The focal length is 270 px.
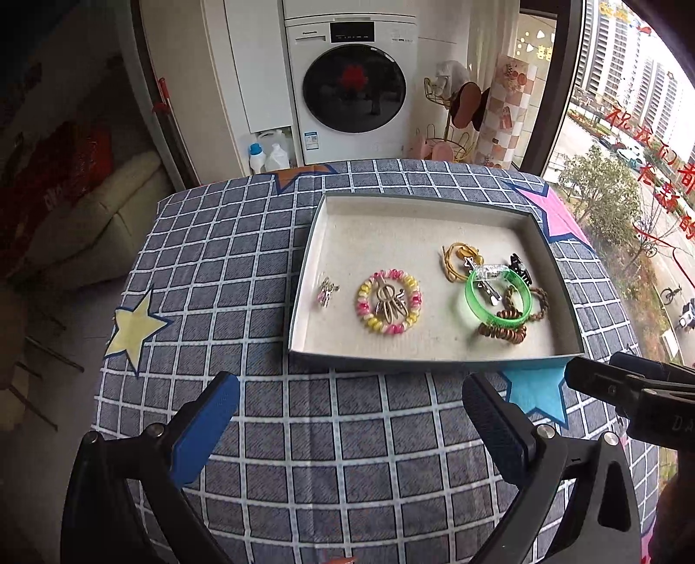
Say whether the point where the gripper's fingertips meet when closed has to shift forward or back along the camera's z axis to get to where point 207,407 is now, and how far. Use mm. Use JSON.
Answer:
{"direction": "back", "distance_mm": 50}

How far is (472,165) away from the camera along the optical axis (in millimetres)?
417

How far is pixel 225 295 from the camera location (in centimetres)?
28.5

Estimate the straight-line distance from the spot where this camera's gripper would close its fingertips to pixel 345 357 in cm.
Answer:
7.5

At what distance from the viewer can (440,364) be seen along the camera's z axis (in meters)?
0.204

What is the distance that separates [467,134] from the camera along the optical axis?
3.892 ft

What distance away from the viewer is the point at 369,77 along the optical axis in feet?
3.087

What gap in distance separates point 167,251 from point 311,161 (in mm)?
1240

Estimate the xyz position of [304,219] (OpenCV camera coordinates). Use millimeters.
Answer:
(-61, -104, 346)

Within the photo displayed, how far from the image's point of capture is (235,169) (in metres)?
1.039

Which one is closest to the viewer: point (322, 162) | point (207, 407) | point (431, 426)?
point (207, 407)

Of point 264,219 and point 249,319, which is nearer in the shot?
point 249,319

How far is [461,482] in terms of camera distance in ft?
0.566

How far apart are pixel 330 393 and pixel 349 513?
0.108m

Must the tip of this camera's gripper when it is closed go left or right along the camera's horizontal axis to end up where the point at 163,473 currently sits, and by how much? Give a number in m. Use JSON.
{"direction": "left", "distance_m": 0.051}

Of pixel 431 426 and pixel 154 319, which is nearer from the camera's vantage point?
pixel 431 426

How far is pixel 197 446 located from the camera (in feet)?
0.226

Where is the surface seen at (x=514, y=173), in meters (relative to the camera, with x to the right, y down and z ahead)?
(0.323, -0.243, 0.415)

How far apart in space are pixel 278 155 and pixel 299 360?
4.117 feet

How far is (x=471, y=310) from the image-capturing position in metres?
0.258

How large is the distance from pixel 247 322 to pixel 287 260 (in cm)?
8.8

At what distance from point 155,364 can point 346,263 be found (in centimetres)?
25.2

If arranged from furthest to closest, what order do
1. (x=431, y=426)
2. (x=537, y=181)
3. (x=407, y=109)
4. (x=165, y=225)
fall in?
(x=407, y=109) → (x=537, y=181) → (x=165, y=225) → (x=431, y=426)

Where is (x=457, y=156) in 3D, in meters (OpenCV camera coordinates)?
(0.554, -0.728, 1.179)

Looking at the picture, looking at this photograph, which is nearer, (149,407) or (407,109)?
(149,407)

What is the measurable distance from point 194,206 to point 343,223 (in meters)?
0.271

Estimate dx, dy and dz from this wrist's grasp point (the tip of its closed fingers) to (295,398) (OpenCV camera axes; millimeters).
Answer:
(-49, 54, 91)
